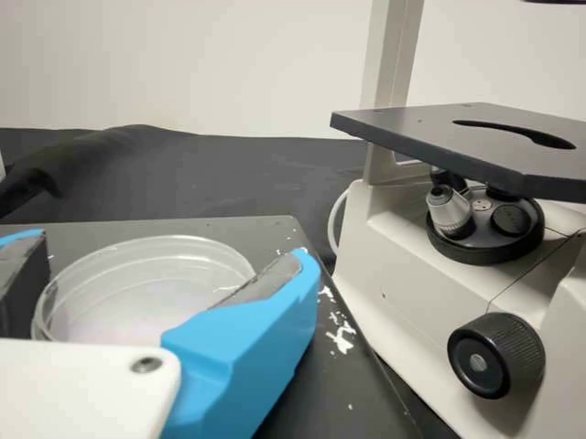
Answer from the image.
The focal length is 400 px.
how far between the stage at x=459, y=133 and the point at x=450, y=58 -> 773 millimeters.
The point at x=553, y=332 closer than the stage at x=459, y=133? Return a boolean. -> True
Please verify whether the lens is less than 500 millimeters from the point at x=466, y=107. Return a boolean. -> True
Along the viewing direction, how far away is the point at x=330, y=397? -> 144 millimeters.
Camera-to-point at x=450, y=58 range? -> 921 millimeters.
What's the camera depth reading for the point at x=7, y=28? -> 919 millimeters.
